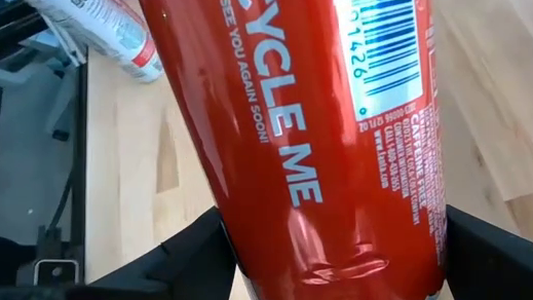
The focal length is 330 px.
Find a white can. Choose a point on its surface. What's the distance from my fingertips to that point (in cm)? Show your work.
Where the fingertips would meet: pixel (345, 216), depth ≈ 10.9 cm
White can: pixel (78, 3), depth ≈ 32.6 cm
Ahead = object depth − fingertip depth = 32.6 − 10.9 = 21.7 cm
Right of the fingertips ≈ -24.2 cm
Down from the fingertips ≈ -17.2 cm
Total distance = √(ahead² + right² + down²) = √(21.7² + (-24.2)² + (-17.2)²) = 36.8 cm
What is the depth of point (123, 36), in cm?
37.8
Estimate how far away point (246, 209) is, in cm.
7.4
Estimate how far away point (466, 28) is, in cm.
35.0
